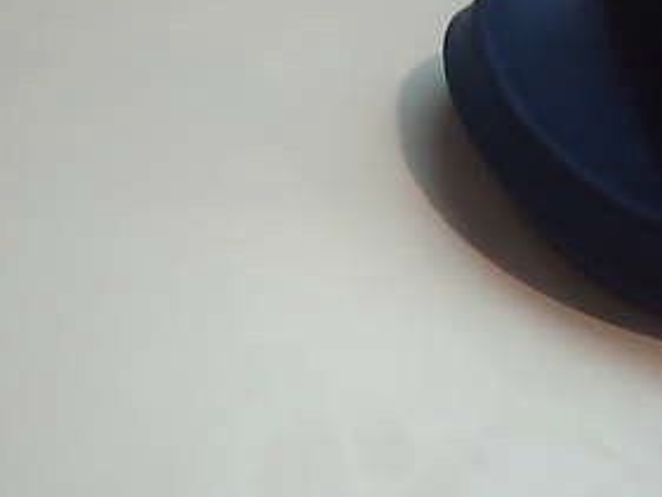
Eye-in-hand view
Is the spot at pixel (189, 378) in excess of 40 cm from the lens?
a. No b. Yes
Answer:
a.
